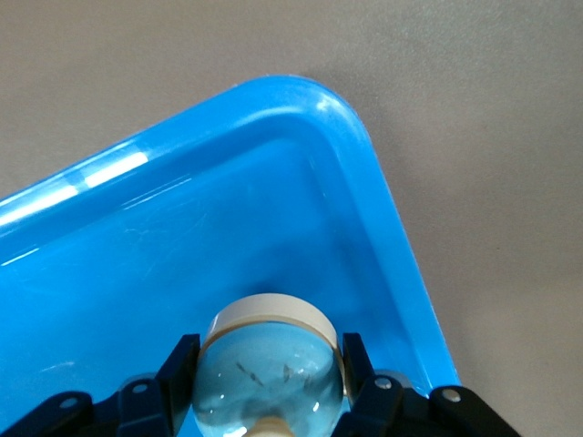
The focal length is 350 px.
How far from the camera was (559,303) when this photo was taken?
0.184 meters

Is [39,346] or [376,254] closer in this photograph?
[376,254]

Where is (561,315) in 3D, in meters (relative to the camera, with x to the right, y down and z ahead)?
(0.143, 0.051, 0.186)

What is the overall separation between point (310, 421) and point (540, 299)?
140 millimetres

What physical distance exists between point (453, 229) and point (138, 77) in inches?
6.52

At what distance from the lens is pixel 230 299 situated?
184mm

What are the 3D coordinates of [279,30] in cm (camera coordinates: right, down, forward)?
(-0.6, -8.3, 15.3)

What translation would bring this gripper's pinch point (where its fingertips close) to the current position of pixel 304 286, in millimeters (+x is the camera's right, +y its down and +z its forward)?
(16, -26, 16)

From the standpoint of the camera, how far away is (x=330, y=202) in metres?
0.167

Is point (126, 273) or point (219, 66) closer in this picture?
point (219, 66)

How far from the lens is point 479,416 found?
95mm

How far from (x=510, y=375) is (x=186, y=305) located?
184 millimetres

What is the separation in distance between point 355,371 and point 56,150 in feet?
0.549

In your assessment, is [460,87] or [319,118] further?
[460,87]

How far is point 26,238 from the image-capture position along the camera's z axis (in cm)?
15.8

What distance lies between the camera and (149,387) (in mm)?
112

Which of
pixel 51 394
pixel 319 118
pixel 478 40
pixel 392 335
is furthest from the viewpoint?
pixel 51 394

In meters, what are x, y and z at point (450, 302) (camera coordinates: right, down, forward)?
(0.083, 0.044, 0.185)

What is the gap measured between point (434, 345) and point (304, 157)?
0.102 m

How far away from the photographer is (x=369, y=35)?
0.501 ft

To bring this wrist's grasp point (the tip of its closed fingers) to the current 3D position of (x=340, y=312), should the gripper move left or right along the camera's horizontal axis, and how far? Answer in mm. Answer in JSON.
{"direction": "right", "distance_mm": 35}

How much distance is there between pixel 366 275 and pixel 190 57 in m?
0.129

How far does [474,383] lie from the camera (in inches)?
7.78

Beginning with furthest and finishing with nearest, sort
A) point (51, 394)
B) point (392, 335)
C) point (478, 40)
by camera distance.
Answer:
point (51, 394) → point (392, 335) → point (478, 40)

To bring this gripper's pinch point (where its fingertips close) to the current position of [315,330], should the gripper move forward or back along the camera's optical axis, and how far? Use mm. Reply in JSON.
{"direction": "back", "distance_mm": 22}

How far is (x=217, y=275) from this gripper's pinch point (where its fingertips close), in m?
0.046

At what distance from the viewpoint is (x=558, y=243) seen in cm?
17.5
